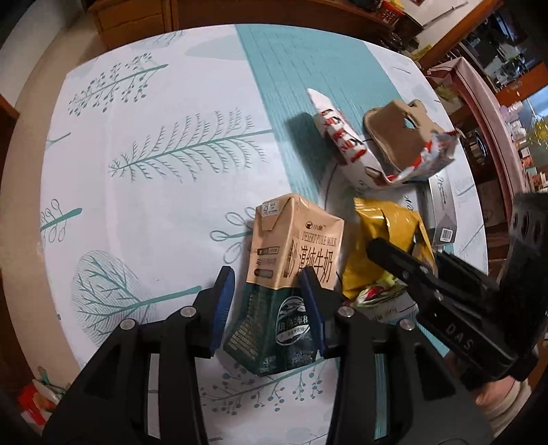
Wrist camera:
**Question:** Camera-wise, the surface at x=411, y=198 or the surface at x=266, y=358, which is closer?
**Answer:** The surface at x=266, y=358

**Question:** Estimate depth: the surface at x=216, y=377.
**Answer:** Approximately 12.5 centimeters

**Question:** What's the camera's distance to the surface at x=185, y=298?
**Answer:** Approximately 13.2 centimeters

